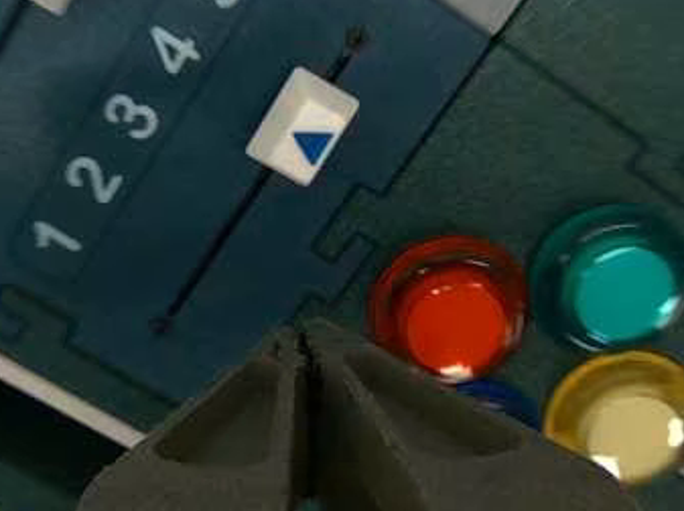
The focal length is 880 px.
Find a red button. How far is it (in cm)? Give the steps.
Position in the image: (451, 288)
Edges: (387, 270), (517, 335)
Span in pixels = sqrt((517 - 387)**2 + (335 - 270)**2) = 145 px
Actual span ~ 2.9 cm
Distance = focal length * actual span / span in pixels = 880 * 2.9 / 145 = 17.6 cm
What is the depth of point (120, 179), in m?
0.173
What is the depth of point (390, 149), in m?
0.171
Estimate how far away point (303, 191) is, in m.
0.174
